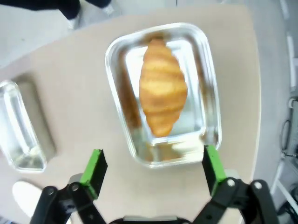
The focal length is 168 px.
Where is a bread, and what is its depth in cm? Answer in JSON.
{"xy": [163, 96], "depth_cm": 20.9}
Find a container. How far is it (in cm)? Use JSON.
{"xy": [117, 100], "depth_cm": 21.0}
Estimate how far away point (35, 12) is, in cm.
100.7
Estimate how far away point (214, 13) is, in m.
0.211
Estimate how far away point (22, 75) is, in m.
0.262
